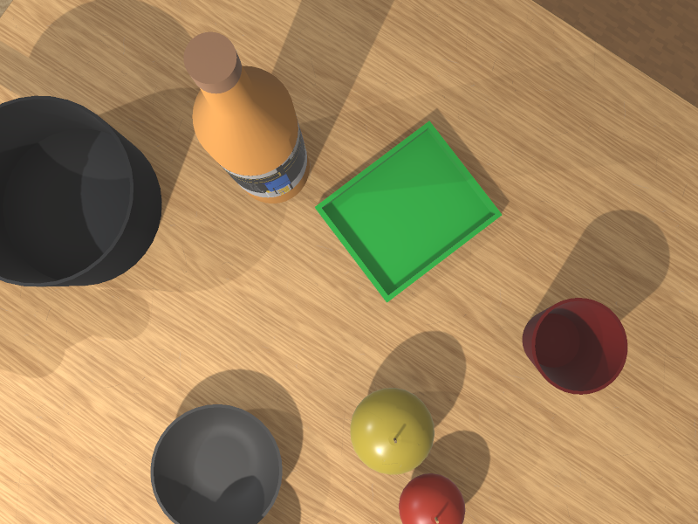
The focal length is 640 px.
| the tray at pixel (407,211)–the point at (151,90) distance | 29.5 centimeters |
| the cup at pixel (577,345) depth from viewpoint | 64.7 centimeters |
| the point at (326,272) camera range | 65.5 centimeters |
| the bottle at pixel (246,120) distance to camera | 43.0 centimeters |
